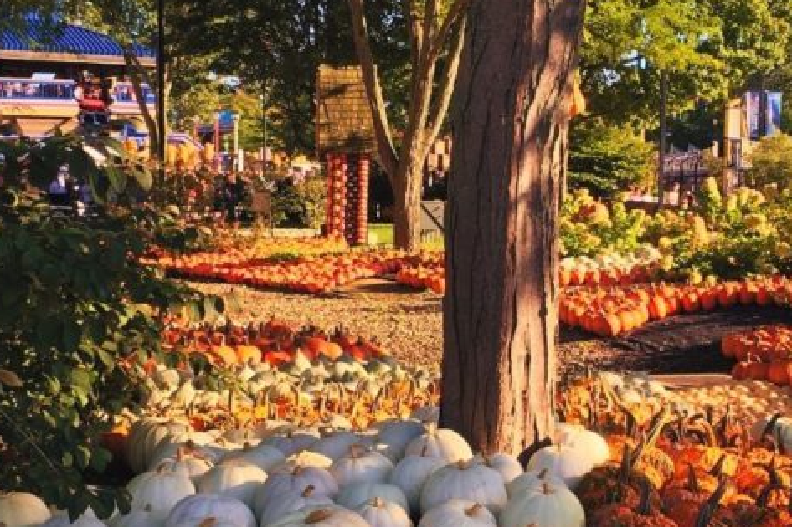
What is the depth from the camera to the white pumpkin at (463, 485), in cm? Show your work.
Edge pixels: (420, 492), (507, 493)
Actual span parallel to the image plane ≈ 27.4 cm
Span in pixels = √((507 − 420)² + (493 − 492)²) = 87 px
Focal length ≈ 1180 px
Depth = focal length × actual span ÷ span in pixels = 1180 × 27.4 ÷ 87 = 371.6 cm
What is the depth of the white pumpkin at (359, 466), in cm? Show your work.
Edge pixels: (332, 472), (394, 462)
Actual span parallel to the image plane ≈ 20.6 cm
Span in pixels = √((394 − 332)² + (472 − 462)²) = 63 px
Depth = focal length × actual span ÷ span in pixels = 1180 × 20.6 ÷ 63 = 385.8 cm
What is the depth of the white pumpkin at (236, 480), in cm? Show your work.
Edge pixels: (198, 478), (261, 490)
Actual span parallel to the image plane ≈ 20.6 cm
Span in pixels = √((261 − 198)² + (490 − 478)²) = 64 px
Depth = focal length × actual span ÷ span in pixels = 1180 × 20.6 ÷ 64 = 379.8 cm
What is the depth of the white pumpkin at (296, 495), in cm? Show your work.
Edge pixels: (257, 514), (338, 485)
Actual span parallel to the image plane ≈ 26.7 cm
Span in pixels = √((338 − 257)² + (514 − 485)²) = 86 px
Depth = focal length × actual span ÷ span in pixels = 1180 × 26.7 ÷ 86 = 366.3 cm
